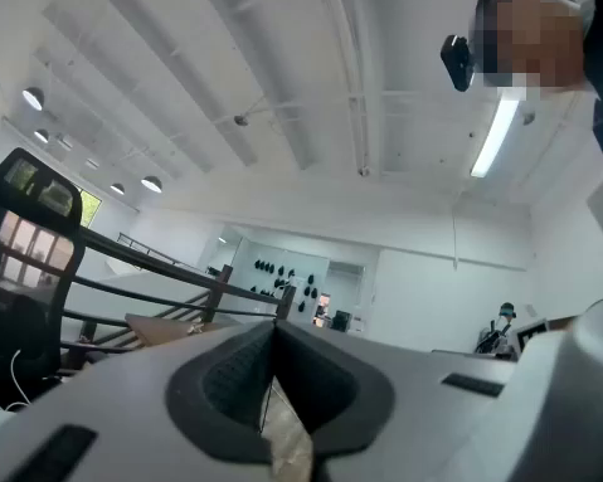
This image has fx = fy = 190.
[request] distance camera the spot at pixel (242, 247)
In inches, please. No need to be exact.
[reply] 214 inches.
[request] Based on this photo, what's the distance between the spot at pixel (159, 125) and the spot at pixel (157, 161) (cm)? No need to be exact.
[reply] 151 centimetres.
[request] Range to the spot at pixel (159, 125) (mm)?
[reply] 3044 millimetres.
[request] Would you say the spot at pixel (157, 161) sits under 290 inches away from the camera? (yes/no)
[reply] Yes.
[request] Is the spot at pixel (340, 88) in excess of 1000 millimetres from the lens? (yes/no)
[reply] Yes.
